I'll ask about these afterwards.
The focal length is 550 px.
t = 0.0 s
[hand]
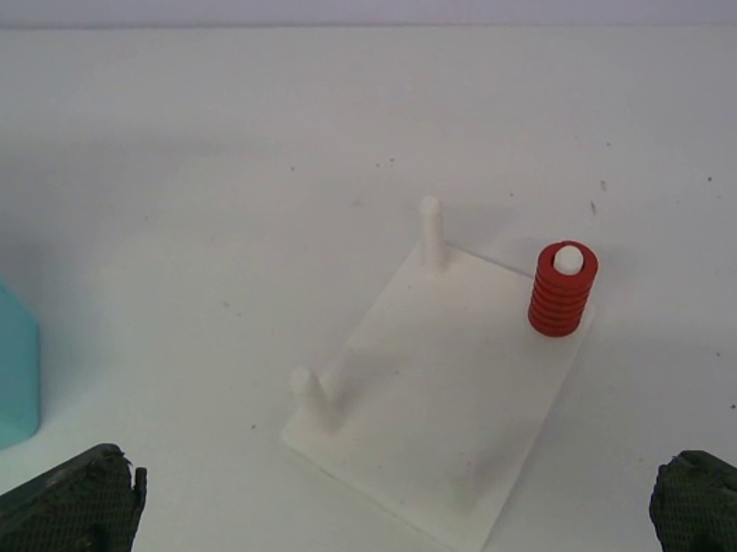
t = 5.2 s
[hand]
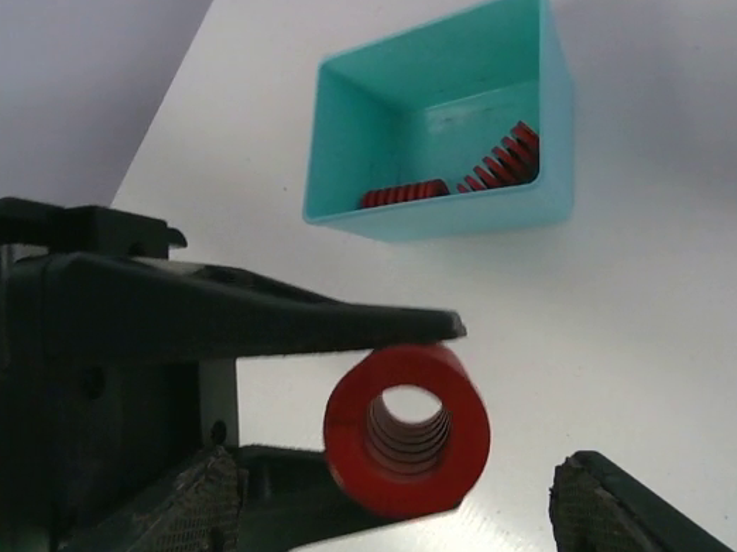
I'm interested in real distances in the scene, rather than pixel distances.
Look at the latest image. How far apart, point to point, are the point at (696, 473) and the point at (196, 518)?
around 0.25 metres
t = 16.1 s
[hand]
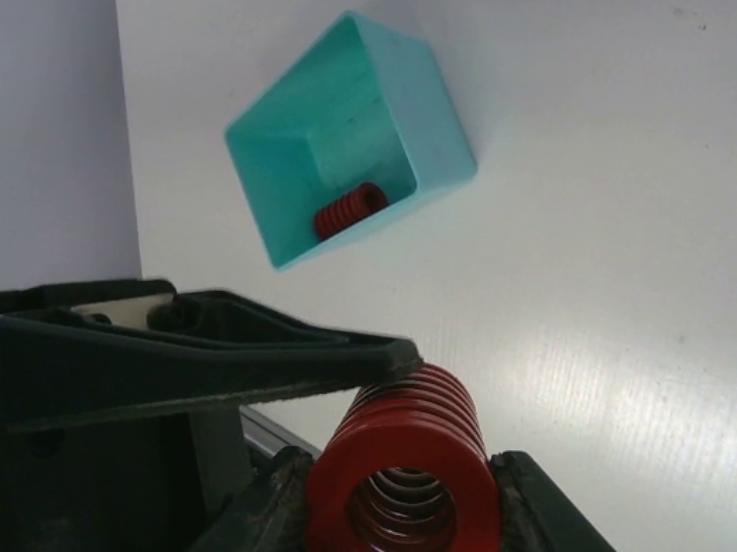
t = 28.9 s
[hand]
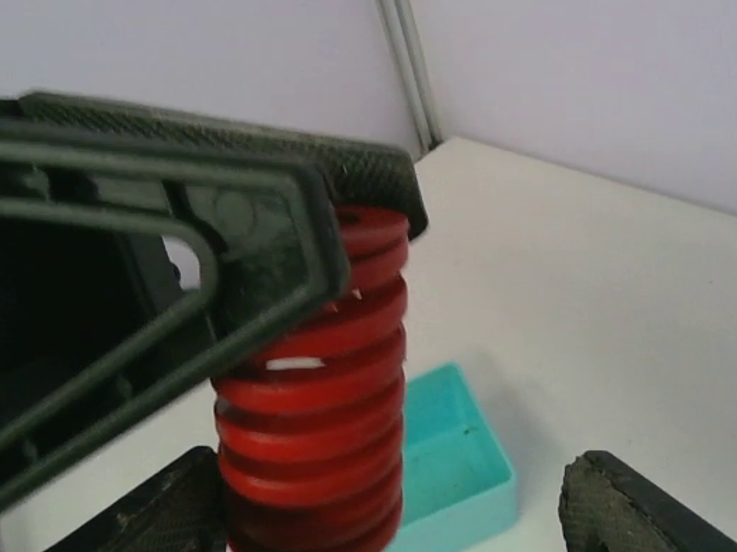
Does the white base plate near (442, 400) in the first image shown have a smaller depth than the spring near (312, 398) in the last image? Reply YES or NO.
NO
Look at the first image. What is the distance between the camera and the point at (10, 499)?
around 0.07 metres
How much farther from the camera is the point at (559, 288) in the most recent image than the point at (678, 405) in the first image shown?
0.24 metres
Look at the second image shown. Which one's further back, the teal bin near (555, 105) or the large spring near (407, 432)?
the teal bin
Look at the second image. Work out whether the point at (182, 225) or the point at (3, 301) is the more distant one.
the point at (182, 225)
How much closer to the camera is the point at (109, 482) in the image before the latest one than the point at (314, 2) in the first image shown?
0.40 metres
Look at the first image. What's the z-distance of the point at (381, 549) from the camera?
around 0.27 metres
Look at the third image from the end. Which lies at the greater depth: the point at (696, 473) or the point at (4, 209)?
the point at (696, 473)
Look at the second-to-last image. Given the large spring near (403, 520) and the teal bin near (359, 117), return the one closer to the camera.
the large spring
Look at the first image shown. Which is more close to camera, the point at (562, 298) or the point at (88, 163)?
the point at (562, 298)
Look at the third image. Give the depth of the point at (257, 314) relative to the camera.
around 0.15 metres
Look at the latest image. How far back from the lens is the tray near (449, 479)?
around 0.42 metres
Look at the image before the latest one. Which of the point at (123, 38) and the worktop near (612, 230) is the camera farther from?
the point at (123, 38)
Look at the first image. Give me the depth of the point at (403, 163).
around 0.44 metres
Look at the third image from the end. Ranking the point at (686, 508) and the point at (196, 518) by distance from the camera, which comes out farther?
the point at (686, 508)
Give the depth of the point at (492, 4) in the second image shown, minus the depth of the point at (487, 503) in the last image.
-0.07 metres
